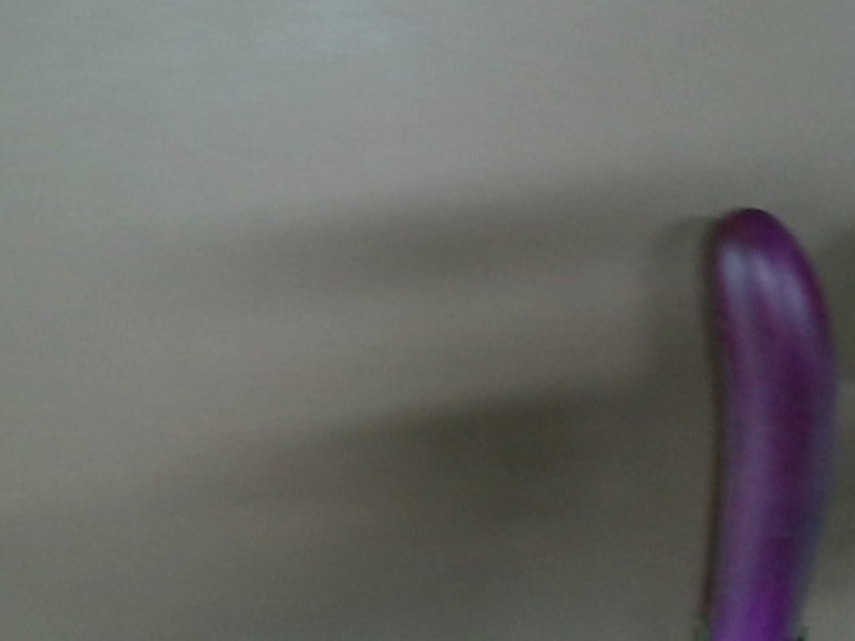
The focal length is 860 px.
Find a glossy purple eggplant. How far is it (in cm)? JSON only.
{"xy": [776, 364], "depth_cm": 31.6}
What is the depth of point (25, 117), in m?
0.314
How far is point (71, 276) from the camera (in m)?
0.331
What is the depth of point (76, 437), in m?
0.349
